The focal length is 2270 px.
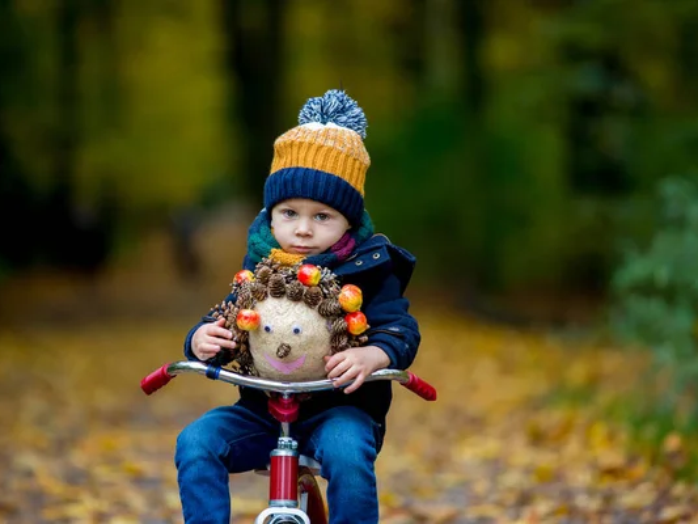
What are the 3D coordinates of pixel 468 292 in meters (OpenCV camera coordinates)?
(1.72, 0.44, 32.69)

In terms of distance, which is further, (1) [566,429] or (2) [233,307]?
(1) [566,429]

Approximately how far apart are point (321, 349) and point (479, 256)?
2619cm

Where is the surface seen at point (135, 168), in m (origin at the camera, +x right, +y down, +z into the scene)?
(-3.78, -1.66, 40.19)

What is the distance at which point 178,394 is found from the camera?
22.1m

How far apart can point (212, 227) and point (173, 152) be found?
21314 mm

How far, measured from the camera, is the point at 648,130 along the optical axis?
76.0 ft

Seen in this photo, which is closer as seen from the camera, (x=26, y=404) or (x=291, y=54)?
(x=26, y=404)

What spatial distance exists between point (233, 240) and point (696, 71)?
36.8 metres

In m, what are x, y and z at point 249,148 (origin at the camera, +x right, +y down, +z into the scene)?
(-1.82, -2.07, 41.53)

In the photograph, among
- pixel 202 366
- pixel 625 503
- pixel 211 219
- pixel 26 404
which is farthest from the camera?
pixel 211 219

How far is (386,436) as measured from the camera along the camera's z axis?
17312mm

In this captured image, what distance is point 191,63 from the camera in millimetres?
42657

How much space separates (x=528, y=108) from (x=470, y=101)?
7590 millimetres

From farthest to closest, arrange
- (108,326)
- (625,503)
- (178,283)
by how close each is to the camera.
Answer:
(178,283) → (108,326) → (625,503)

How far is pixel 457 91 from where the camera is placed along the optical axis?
3531cm

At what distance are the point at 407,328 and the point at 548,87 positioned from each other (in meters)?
17.7

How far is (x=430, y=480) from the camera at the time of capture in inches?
530

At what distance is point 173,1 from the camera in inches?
1670

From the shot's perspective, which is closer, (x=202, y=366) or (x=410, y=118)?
(x=202, y=366)

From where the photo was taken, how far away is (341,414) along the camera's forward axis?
6.68 metres

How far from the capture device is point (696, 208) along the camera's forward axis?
1319cm

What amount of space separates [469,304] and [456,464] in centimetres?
1753
